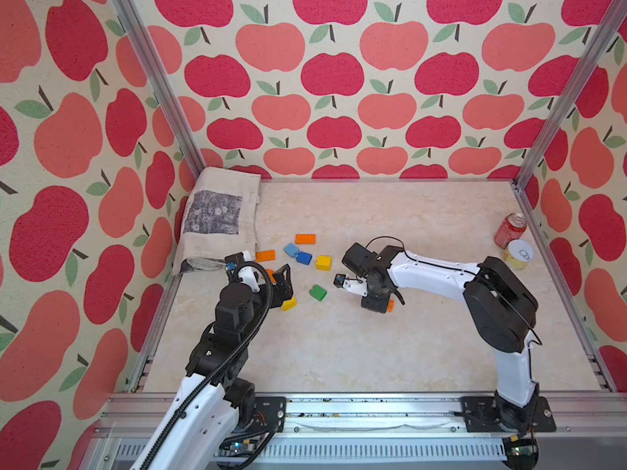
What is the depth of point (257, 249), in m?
1.035
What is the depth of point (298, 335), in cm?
87.7
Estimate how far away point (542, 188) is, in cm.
114.6
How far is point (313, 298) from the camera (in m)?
0.943
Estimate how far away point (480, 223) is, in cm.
111.8
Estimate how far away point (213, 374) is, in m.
0.537
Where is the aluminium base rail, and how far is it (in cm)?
(332, 431), 73.2 cm
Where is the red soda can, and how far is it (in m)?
(513, 227), 0.970 m
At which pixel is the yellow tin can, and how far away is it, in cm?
(518, 254), 96.1 cm
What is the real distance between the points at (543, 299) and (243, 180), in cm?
101.7
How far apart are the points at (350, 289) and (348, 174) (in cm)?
53.9
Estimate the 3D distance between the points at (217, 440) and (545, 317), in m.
0.850
